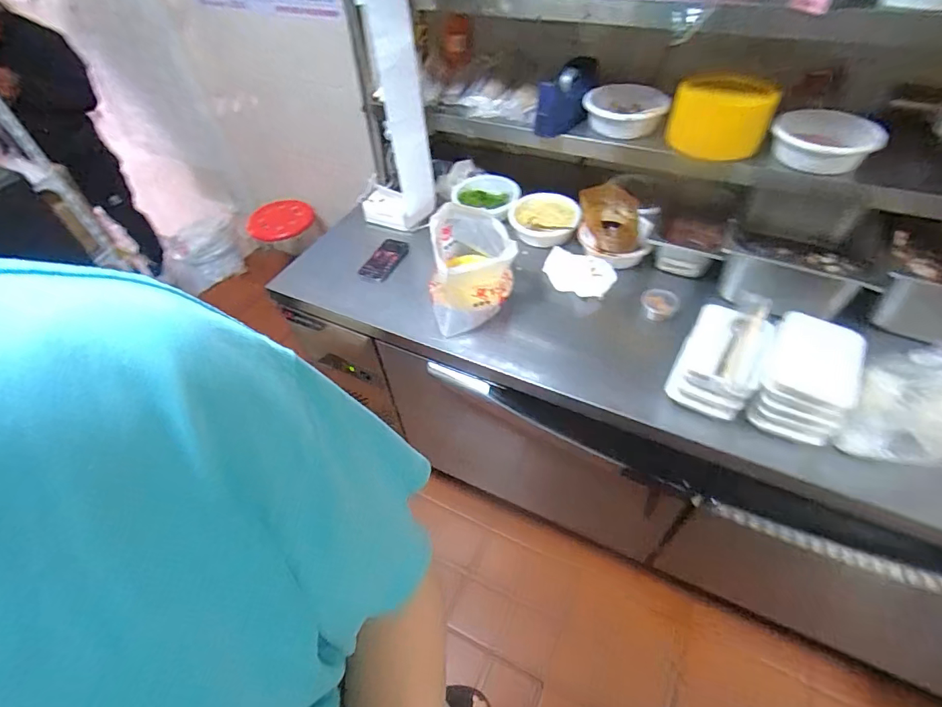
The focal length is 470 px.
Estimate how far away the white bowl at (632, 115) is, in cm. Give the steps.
Endpoints: (582, 105), (670, 105)
Real size ~ 19.1 cm
Size in pixels = 670 - 582 = 88 px
Distance = focal length * real size / size in pixels = 470 * 19.1 / 88 = 102.0 cm
